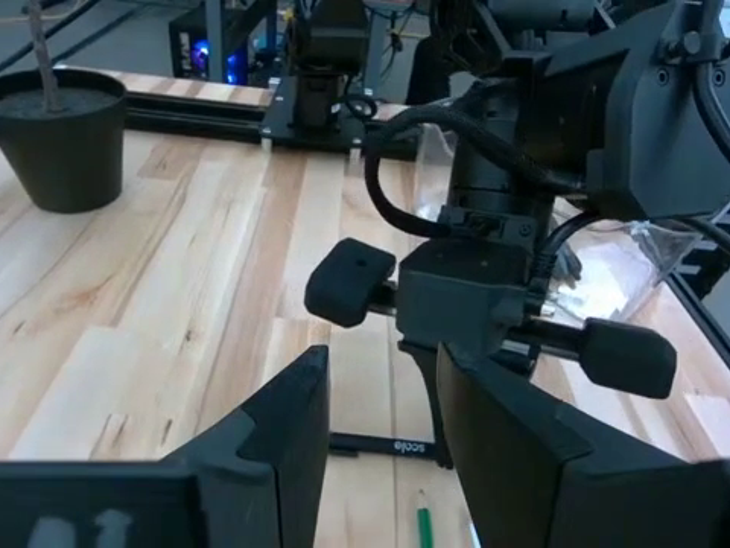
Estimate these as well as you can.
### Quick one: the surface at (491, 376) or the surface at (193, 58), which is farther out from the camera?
the surface at (193, 58)

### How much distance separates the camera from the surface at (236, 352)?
13.6 in

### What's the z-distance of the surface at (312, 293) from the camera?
11.2 in

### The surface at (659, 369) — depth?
8.9 in

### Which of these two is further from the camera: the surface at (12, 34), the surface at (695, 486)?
the surface at (12, 34)

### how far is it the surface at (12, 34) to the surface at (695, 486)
177.9 in

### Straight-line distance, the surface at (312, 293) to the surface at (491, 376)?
8.1 in

